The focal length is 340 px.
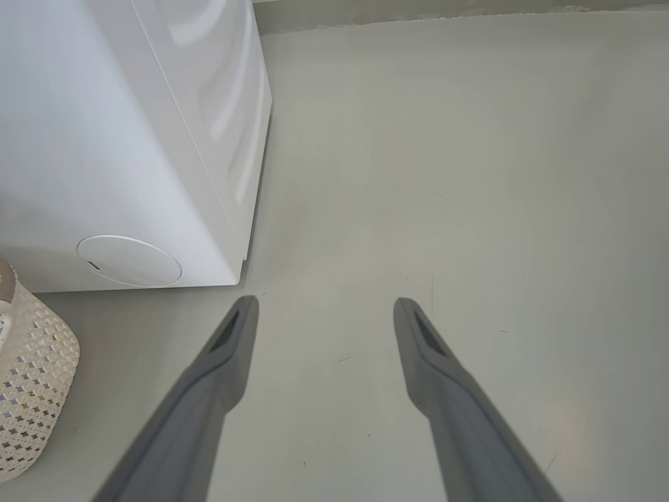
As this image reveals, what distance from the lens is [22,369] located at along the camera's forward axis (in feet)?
0.97

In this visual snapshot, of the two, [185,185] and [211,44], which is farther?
[211,44]

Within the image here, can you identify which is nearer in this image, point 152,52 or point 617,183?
point 152,52

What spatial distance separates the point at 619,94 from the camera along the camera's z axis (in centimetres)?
59.6

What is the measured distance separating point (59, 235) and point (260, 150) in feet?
0.96

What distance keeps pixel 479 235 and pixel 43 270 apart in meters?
0.52

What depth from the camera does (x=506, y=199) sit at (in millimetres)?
477

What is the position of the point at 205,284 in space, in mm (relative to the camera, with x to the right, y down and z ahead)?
(-152, 40, 400)

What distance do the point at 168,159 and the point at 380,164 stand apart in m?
0.35

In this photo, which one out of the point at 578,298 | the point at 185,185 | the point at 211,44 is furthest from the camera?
the point at 578,298

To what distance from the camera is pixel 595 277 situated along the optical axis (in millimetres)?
403

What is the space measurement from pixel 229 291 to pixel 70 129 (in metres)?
0.25

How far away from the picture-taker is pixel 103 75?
192 millimetres

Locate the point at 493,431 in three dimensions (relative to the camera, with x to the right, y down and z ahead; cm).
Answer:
(2.9, 3.3, 6.4)

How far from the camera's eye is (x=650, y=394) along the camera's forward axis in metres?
0.33

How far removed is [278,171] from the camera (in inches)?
21.30

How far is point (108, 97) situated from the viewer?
203 millimetres

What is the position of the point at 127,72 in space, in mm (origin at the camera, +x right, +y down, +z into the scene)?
(-125, -109, 199)

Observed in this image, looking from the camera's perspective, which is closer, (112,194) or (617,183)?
(112,194)

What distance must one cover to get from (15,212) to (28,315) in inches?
3.88

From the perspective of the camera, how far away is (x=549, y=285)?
1.313 feet

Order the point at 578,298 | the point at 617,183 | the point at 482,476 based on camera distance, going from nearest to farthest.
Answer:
the point at 482,476, the point at 578,298, the point at 617,183

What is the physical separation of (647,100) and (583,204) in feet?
0.99
